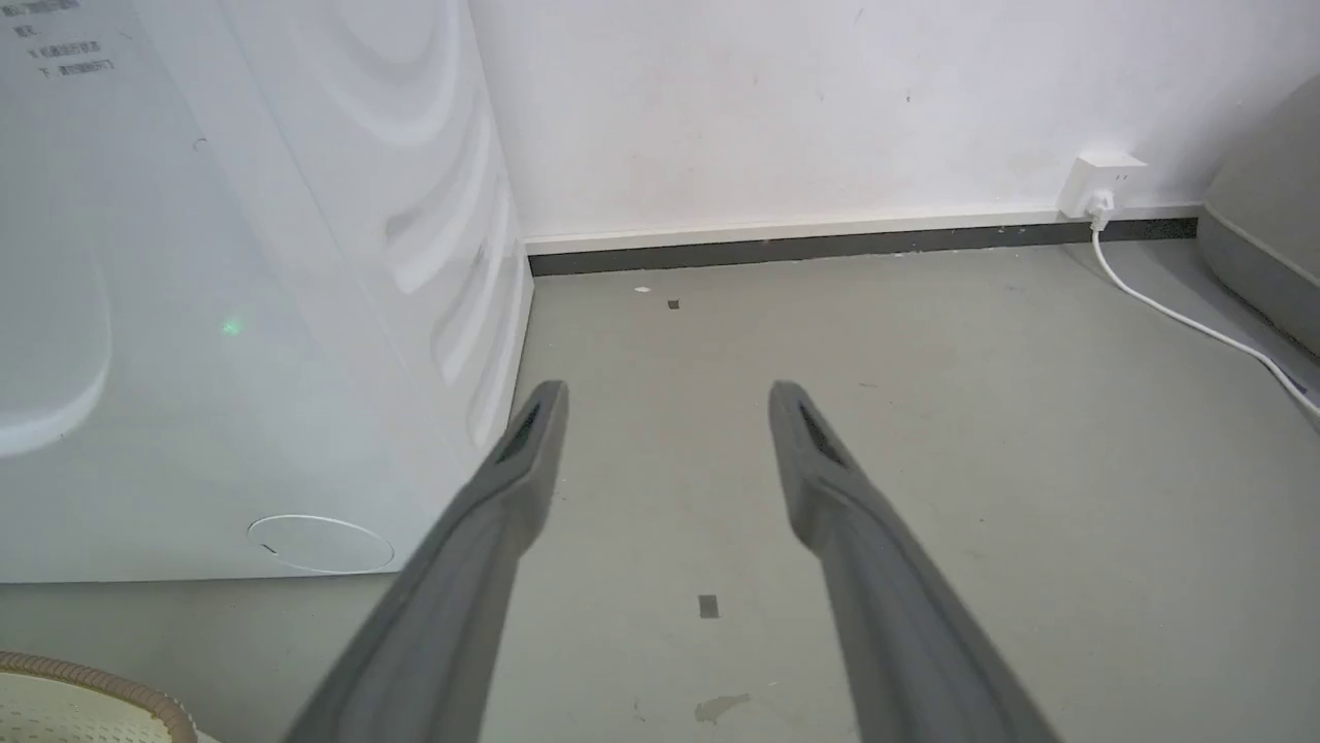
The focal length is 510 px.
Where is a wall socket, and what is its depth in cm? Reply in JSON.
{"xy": [1101, 168], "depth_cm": 72.2}
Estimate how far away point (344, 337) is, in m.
0.282
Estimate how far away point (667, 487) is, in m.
0.553
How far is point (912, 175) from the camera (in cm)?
75.0
